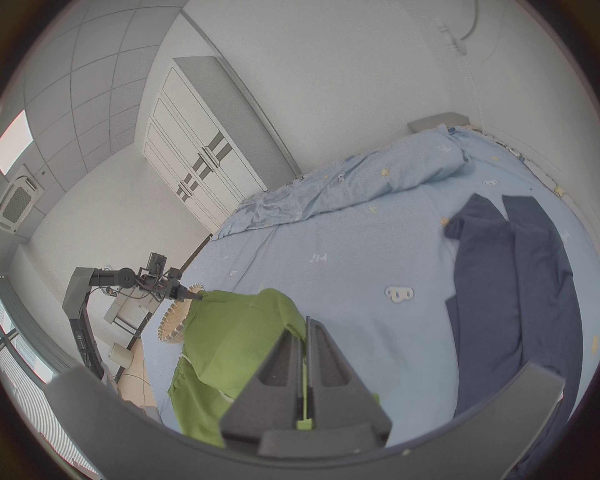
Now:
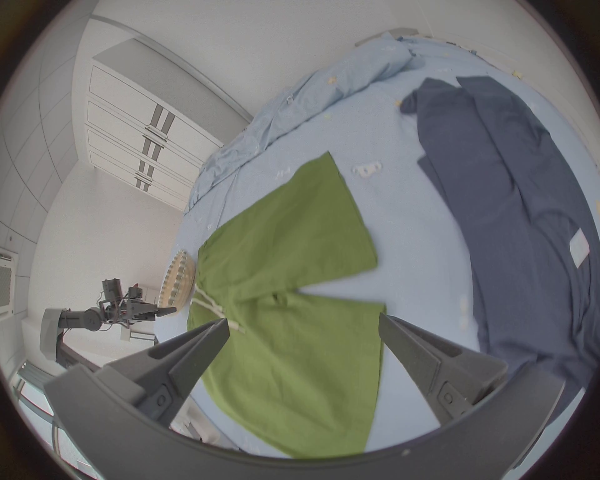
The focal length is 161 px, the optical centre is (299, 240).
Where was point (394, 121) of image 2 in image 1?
[435, 243]
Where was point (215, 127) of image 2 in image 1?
[264, 171]
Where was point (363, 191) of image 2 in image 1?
[389, 316]
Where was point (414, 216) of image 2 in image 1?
[426, 357]
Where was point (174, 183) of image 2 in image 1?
[211, 205]
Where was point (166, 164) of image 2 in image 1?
[210, 186]
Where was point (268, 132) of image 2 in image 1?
[313, 204]
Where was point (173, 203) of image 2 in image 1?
[204, 221]
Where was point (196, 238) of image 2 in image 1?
[216, 275]
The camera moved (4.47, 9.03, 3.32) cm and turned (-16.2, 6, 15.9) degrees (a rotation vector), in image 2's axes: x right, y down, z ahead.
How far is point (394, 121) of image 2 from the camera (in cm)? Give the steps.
Match in image 1: (435, 243)
Lens distortion: too large to triangulate
Depth ≈ 24.5 cm
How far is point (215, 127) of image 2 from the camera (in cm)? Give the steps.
Match in image 1: (264, 171)
Lens distortion: too large to triangulate
Depth ≈ 107.3 cm
